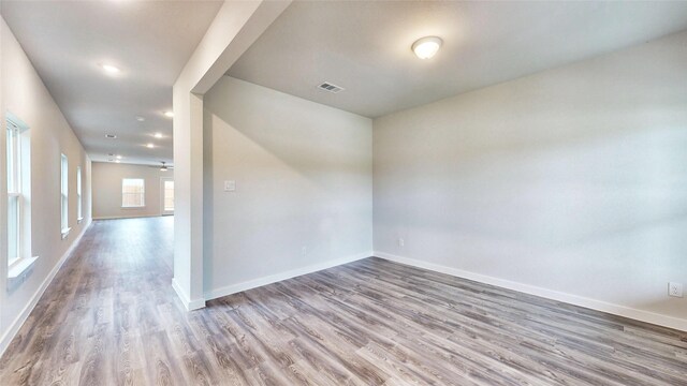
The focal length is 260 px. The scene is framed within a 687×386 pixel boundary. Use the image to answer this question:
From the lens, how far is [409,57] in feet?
8.64

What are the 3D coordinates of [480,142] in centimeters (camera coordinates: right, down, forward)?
(182, -68, 350)

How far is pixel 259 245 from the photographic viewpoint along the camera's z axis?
3.33m

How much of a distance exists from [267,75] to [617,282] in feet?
13.8

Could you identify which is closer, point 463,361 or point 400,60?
point 463,361

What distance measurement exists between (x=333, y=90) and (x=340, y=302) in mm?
2639

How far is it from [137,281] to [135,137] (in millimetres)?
4322

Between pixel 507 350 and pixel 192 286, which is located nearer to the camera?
pixel 507 350

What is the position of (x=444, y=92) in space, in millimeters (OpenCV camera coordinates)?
(1382, -1367, 3580)

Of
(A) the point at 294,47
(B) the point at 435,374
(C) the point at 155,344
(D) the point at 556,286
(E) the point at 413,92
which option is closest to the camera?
(B) the point at 435,374

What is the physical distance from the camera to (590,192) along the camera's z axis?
2.71 m

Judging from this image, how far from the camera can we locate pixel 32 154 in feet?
8.71

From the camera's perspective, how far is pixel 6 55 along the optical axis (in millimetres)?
2014

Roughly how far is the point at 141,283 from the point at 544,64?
5.44 m

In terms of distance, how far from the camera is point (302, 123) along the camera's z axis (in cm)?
378

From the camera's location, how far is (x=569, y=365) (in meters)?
1.84

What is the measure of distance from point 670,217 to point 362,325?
9.59 feet

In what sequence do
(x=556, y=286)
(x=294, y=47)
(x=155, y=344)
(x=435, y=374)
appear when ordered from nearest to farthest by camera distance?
(x=435, y=374) → (x=155, y=344) → (x=294, y=47) → (x=556, y=286)

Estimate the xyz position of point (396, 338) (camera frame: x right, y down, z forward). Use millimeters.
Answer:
(439, 1202, 2172)

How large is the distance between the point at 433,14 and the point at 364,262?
350 centimetres

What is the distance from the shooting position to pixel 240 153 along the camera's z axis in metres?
3.17

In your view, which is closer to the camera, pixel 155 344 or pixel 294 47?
pixel 155 344

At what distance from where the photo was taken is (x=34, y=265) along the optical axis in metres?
2.71
